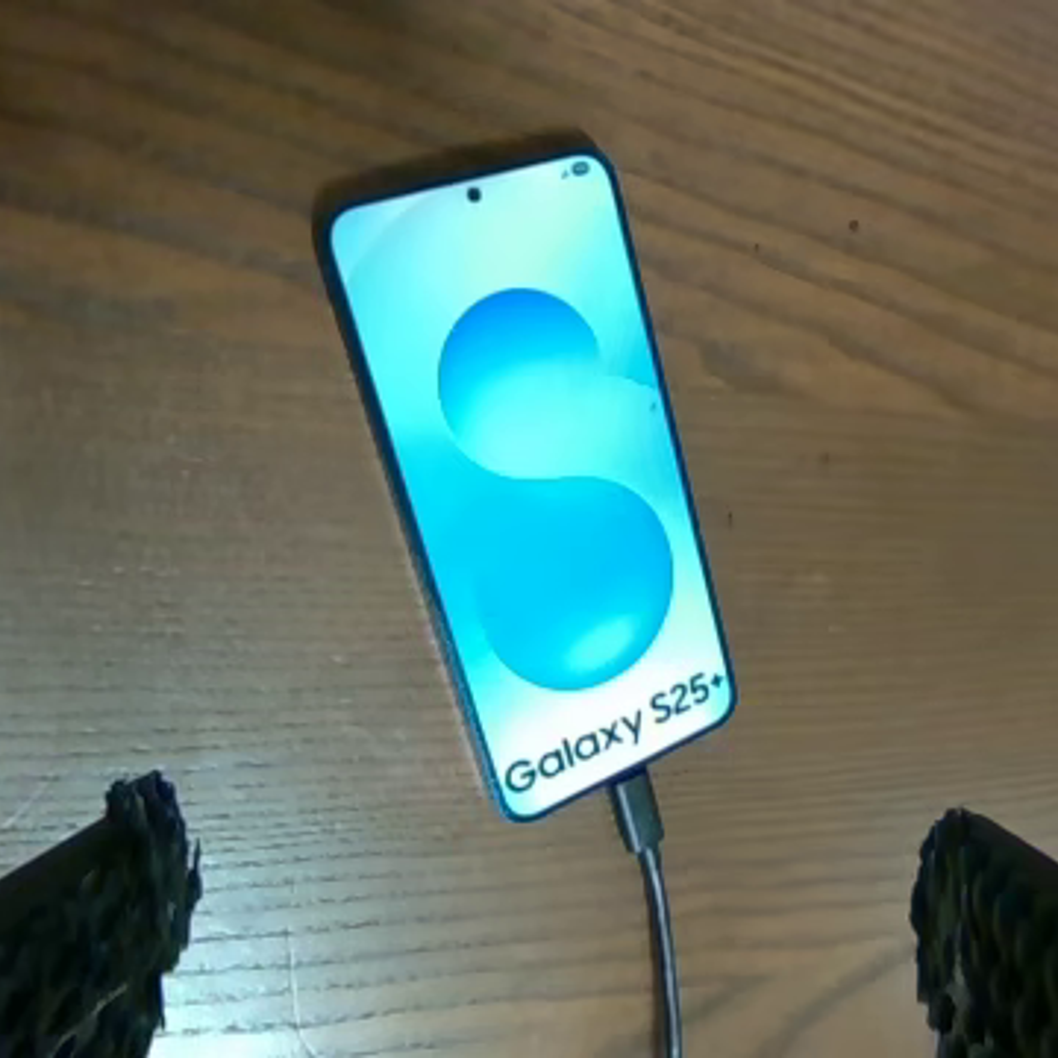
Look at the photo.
What is the length of the phone at its widest or tallest, whichever is longer? No need to be exact. Answer in a sentence.
Answer:
From one end to the other, the phone is roughly 6 inches.
Camera-to-phone range? No need to be exact. Answer in a sentence.
Answer:
From the look of it, the phone is 9 inches from the camera.
